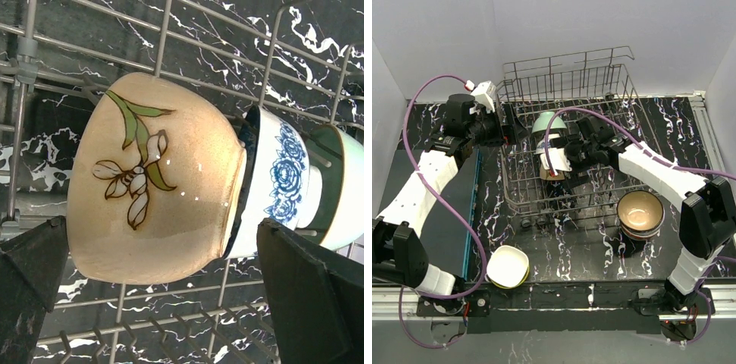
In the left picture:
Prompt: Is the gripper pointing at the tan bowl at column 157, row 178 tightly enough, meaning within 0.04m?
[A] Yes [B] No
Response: A

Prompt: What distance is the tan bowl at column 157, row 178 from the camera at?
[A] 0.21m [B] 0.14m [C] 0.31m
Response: B

